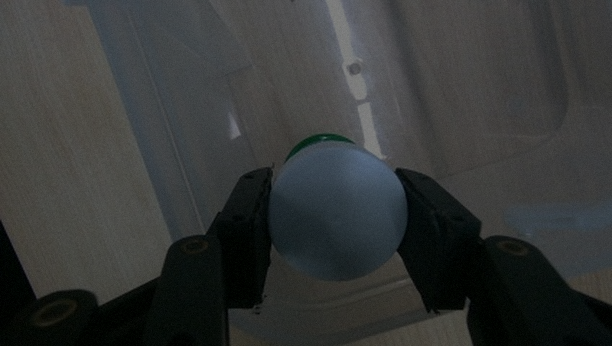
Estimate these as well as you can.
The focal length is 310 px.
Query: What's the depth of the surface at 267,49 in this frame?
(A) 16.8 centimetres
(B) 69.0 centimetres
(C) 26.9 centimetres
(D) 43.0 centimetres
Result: A
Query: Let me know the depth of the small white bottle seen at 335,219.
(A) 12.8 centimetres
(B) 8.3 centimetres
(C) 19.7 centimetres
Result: B
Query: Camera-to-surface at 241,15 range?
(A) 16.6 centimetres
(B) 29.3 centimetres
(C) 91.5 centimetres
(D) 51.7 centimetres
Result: A
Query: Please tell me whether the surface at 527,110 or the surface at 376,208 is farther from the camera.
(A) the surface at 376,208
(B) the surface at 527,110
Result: B
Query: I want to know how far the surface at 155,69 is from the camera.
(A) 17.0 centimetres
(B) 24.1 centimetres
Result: A
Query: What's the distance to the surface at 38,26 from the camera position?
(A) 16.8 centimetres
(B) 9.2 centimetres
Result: A
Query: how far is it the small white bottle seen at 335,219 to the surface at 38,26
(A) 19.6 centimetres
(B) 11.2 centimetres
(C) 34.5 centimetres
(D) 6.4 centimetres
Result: A
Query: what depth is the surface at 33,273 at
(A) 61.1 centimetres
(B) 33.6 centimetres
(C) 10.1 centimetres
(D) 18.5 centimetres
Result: D
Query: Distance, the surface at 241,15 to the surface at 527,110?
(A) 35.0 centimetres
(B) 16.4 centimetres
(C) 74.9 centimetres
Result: B
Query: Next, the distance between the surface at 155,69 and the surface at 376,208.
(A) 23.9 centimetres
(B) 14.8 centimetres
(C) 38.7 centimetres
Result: B
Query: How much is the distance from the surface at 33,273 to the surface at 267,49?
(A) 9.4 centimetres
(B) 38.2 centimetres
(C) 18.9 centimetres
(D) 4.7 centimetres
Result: C
